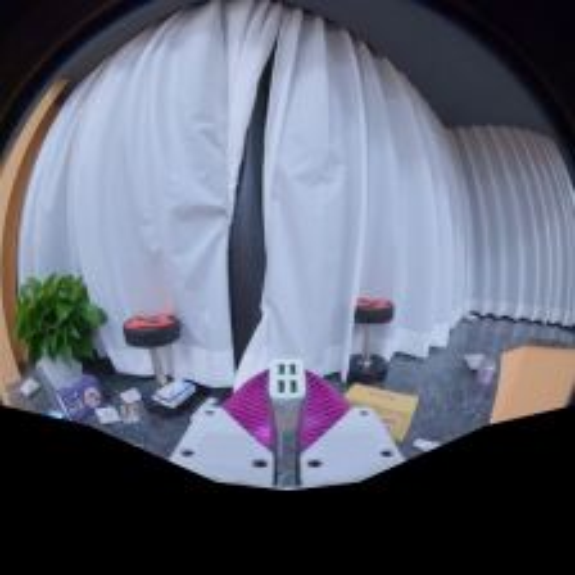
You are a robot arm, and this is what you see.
the spot at (206,193) vs the spot at (237,224), which is further away
[A] the spot at (206,193) [B] the spot at (237,224)
-> B
i need the depth for the spot at (268,237)
[A] 552 millimeters [B] 343 millimeters [C] 1428 millimeters [D] 888 millimeters
-> A
Give me the depth of the spot at (427,404).
[A] 897 millimeters [B] 490 millimeters
-> B
Quick one: depth of the spot at (180,275)?
[A] 49 millimeters [B] 489 millimeters [C] 106 millimeters [D] 227 millimeters
-> B
